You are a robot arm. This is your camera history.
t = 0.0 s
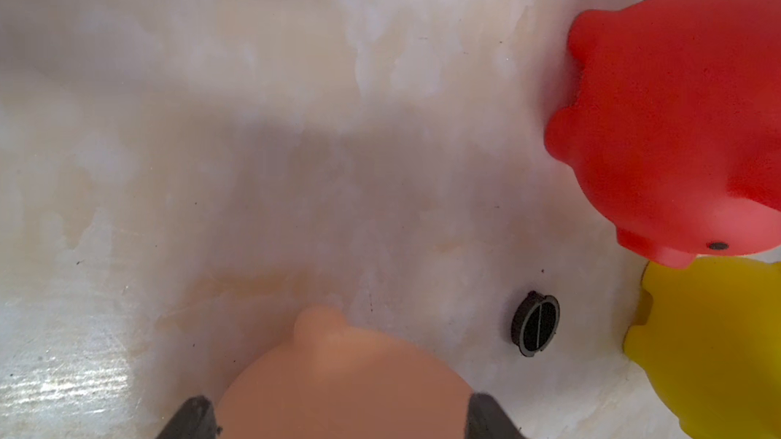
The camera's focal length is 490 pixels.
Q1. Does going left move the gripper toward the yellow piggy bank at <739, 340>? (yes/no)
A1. No

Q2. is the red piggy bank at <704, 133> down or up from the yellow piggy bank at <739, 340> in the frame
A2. up

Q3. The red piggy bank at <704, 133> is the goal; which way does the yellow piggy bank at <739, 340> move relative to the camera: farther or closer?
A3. closer

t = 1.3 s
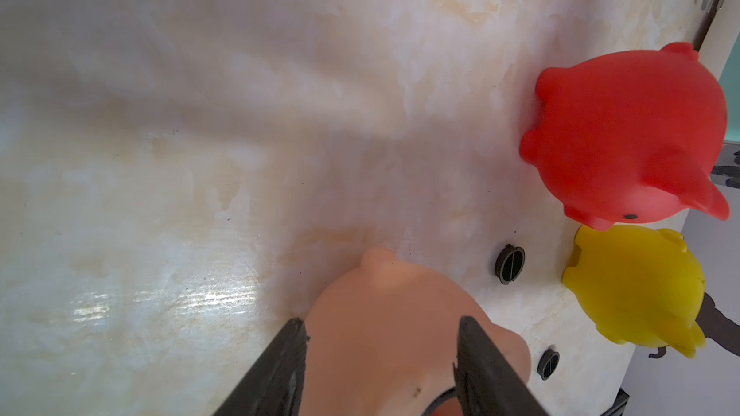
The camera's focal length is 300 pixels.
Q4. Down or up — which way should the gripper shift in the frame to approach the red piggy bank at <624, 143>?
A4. up

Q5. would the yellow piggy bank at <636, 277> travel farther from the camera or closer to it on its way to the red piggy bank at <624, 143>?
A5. closer

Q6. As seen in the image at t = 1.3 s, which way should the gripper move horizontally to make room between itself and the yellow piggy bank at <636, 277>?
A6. left

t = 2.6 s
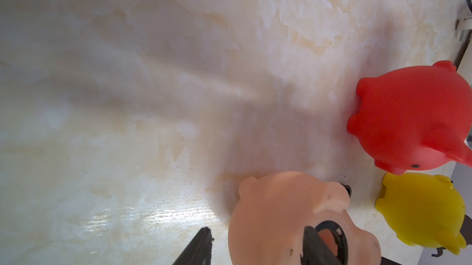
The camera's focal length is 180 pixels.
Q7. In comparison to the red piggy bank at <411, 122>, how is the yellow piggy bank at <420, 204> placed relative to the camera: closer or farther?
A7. farther

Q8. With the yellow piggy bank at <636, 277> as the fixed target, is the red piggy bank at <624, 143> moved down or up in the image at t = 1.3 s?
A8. down

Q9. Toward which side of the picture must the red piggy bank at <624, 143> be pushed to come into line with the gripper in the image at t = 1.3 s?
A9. left

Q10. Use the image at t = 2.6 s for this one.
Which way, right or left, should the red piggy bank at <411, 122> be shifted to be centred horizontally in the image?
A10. left

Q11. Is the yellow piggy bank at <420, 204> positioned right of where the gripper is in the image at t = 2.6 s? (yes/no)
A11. Yes

